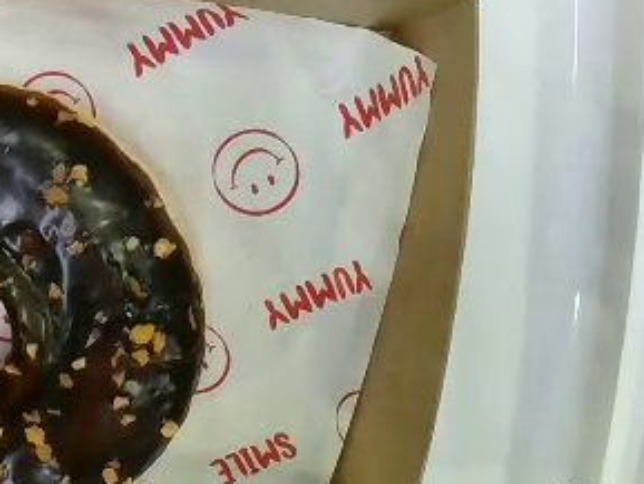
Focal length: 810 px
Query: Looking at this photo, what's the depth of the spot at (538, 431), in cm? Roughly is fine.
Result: Around 18 centimetres
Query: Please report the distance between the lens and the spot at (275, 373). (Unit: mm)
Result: Around 170 millimetres
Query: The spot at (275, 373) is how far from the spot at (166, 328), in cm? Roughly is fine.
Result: Around 4 centimetres
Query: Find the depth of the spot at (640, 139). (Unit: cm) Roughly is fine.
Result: Around 15 centimetres
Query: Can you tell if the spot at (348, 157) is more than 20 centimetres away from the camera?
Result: No
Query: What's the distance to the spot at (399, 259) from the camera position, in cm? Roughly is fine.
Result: Around 16 centimetres
